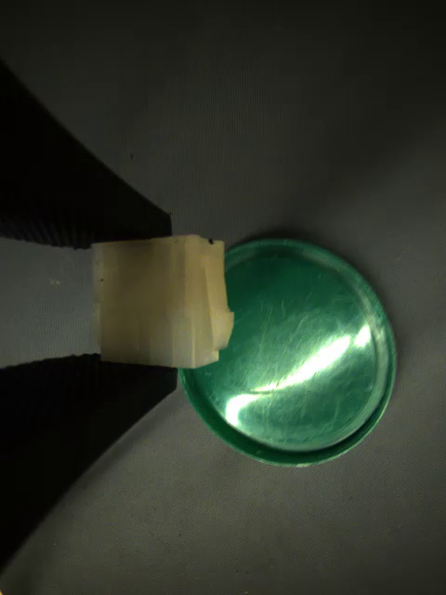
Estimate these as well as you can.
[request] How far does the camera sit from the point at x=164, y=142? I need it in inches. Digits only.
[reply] 9.5
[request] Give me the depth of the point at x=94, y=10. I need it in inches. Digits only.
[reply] 9.9
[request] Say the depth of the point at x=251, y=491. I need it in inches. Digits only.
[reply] 9.2
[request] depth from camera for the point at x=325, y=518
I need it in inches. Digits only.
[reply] 8.8
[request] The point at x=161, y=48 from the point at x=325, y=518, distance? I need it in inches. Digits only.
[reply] 8.0
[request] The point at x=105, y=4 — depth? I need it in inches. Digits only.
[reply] 9.8
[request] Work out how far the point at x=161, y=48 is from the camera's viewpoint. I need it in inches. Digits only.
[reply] 9.5
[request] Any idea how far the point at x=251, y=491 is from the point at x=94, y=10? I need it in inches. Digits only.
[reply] 8.6
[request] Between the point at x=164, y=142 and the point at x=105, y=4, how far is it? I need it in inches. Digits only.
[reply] 2.7
